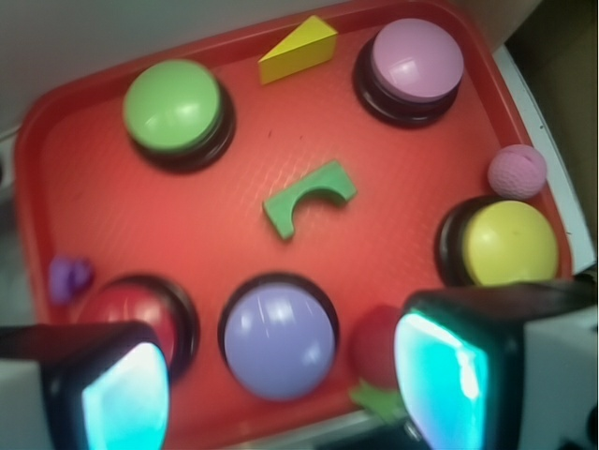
| point-to-point distance point [537, 239]–point [378, 112] (centimetres) | 15.0 |
| camera-nearest of point [358, 96] and point [537, 239] | point [537, 239] |
| Euclidean point [572, 191]–point [273, 409] (centimetres) | 32.0 |
| viewer distance to point [255, 415] (centimetres) | 21.8 |
| point-to-point distance point [358, 96]–point [588, 211] (centimetres) | 23.6 |
